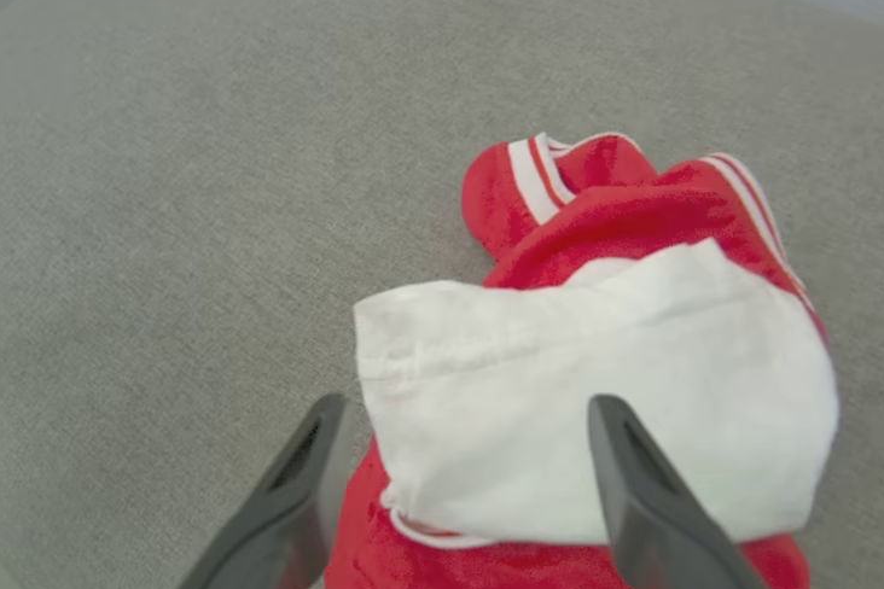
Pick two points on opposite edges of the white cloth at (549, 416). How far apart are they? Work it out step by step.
True size ≈ 11.0 cm
Edge pixels: (379, 443), (832, 374)
Size in the image = √((832 - 379)² + (443 - 374)²) = 458 px
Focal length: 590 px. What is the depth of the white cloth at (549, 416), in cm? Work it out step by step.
Depth = focal length · true size / size in the image = 590 · 11.0 / 458 = 14.2 cm
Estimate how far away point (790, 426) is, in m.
0.136
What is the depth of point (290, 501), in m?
0.084
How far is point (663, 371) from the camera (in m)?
0.136
